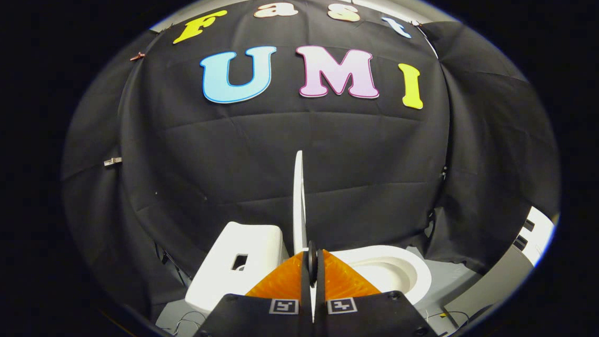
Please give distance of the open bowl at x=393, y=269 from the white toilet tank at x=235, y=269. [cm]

approx. 56.3 cm

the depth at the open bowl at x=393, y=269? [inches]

approx. 18.7 in

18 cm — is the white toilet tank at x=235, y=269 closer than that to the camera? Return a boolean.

false

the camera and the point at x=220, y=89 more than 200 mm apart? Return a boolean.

true

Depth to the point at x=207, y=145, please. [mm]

approx. 618 mm

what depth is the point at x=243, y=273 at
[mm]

approx. 288 mm

